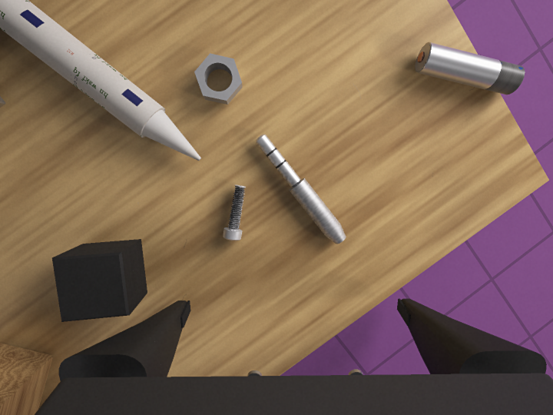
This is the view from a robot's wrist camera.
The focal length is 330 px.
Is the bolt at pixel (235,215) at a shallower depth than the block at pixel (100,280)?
No
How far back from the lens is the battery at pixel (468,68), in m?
0.161 m
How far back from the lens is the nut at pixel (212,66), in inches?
6.2 in
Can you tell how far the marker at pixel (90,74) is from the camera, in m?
0.143 m
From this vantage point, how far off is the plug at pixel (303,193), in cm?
16.5 cm
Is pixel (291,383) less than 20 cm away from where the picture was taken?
Yes
